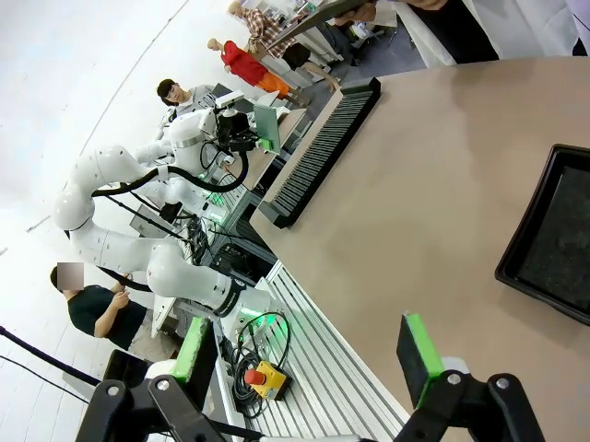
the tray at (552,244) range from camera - 29.2 cm.
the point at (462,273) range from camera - 39.2 cm.
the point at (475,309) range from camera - 35.0 cm.
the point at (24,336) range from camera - 220.8 cm.
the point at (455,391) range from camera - 8.5 cm.
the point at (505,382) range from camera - 8.2 cm.
